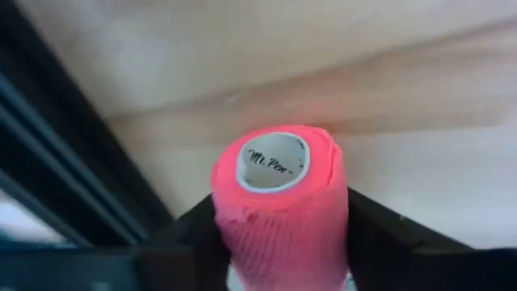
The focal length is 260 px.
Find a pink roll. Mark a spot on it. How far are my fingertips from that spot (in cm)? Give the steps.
Where the fingertips would meet: pixel (285, 193), depth ≈ 11.0 cm
Pink roll: pixel (296, 229), depth ≈ 7.1 cm
Ahead = object depth - fingertip depth = 7.1 - 11.0 = -3.9 cm
Right of the fingertips ≈ 0.0 cm
Down from the fingertips ≈ 0.3 cm
Distance = sqrt(ahead^2 + right^2 + down^2) = sqrt((-3.9)^2 + 0.0^2 + 0.3^2) = 3.9 cm
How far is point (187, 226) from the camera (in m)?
0.068
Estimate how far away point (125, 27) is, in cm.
9.8
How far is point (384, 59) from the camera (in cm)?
8.9
